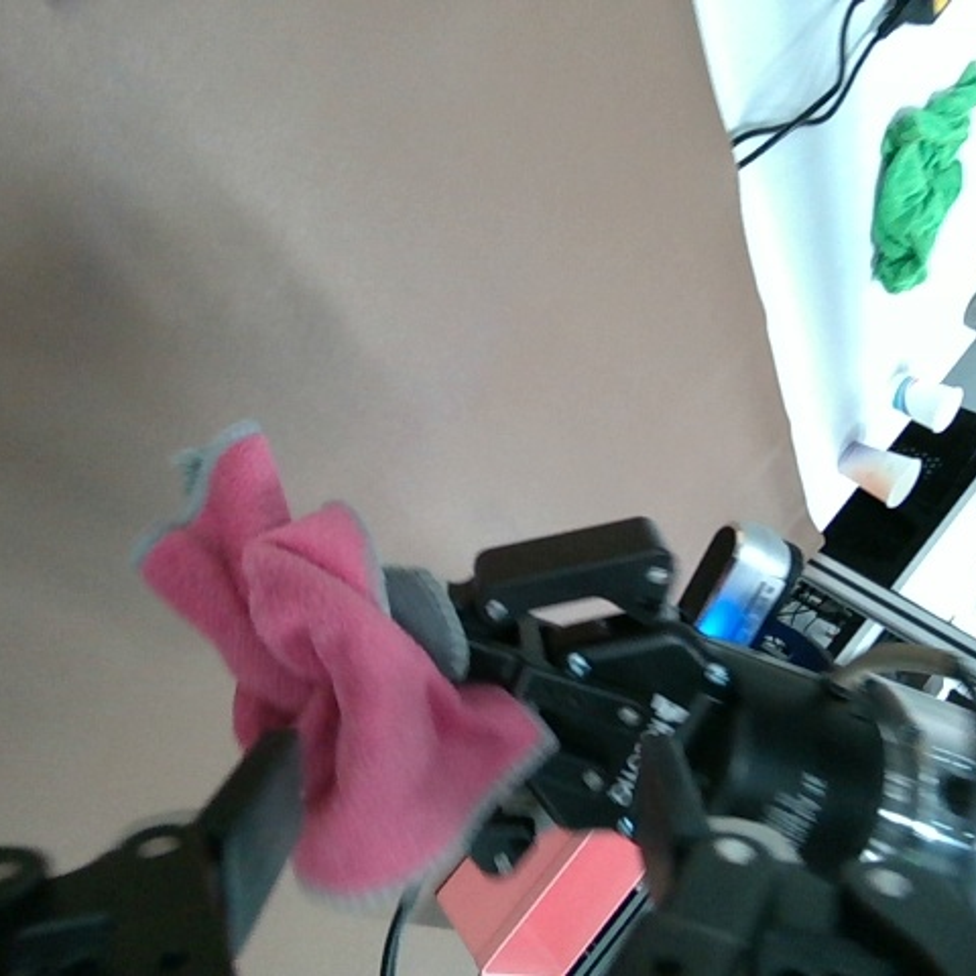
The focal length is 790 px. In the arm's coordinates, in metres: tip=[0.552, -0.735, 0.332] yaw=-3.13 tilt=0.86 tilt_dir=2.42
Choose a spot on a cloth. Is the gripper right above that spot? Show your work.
Cloth: pixel (340, 694)
Where the gripper would land: (361, 678)
Error right in the image ≈ -0.005 m
Error up in the image ≈ -0.005 m
Image right, in the arm's axes = (cos(yaw), sin(yaw)) = (cos(-3.13), sin(-3.13)) = (-1.000, -0.012)
Image up, in the arm's axes = (-sin(yaw), cos(yaw)) = (0.012, -1.000)
Move = error right × image right + error up × image up = -0.005 × (-1.000, -0.012) + (-0.005) × (0.012, -1.000) = (0.005, 0.005) m
Target = tip + move = (0.552, -0.735) + (0.005, 0.005) = (0.557, -0.730) m
Length of the move = √(0.005² + 0.005²) = 0.007 m
Lined up (within 0.02 m)? 0.007 < 0.02, so yes
